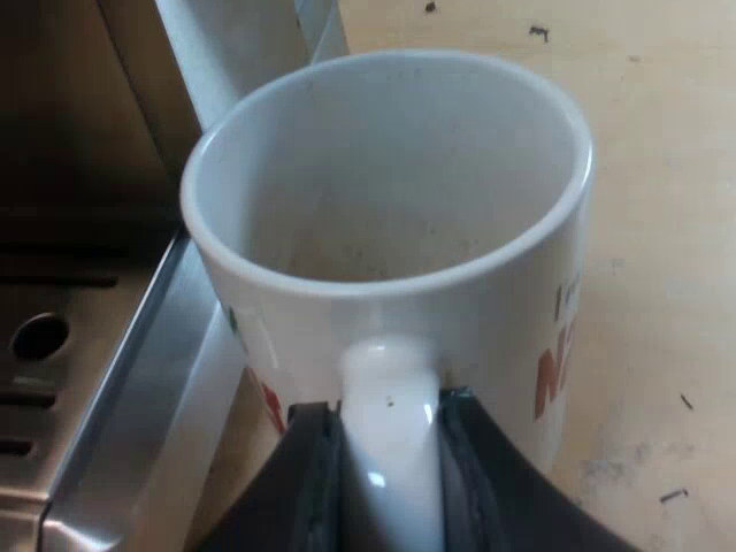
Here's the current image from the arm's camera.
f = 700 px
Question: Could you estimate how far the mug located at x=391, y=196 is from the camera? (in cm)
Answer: Around 19 centimetres

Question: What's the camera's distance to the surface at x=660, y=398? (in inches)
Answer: Around 10 inches

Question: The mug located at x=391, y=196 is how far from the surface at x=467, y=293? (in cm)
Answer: Around 7 centimetres

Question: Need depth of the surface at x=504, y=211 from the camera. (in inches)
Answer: Around 7 inches

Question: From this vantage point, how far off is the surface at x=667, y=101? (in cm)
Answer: Around 37 centimetres

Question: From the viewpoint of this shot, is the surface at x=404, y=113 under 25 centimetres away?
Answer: Yep

